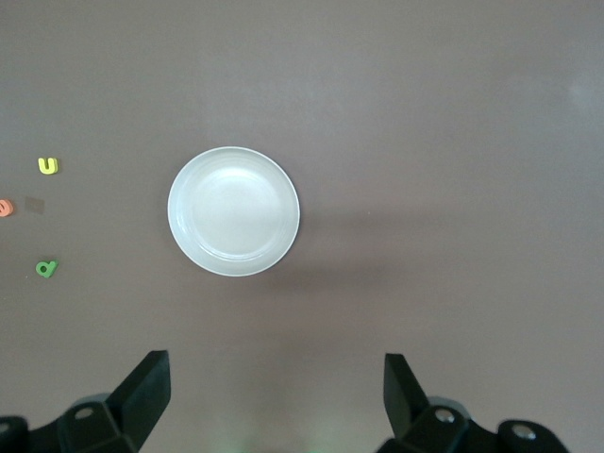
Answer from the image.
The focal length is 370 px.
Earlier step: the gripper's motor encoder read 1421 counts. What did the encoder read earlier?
1421 counts

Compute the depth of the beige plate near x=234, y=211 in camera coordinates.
approximately 22.5 in

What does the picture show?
A view from above of a grey surface with a round white plate, three small colourful letter-shaped pieces at the left, and two black gripper fingers at the bottom.

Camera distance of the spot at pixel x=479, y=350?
approximately 24.3 in

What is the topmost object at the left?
It is a small yellow letter that looks like a U.

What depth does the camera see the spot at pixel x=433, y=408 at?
approximately 4.3 in

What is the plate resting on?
The plate is resting on a plain grey surface.

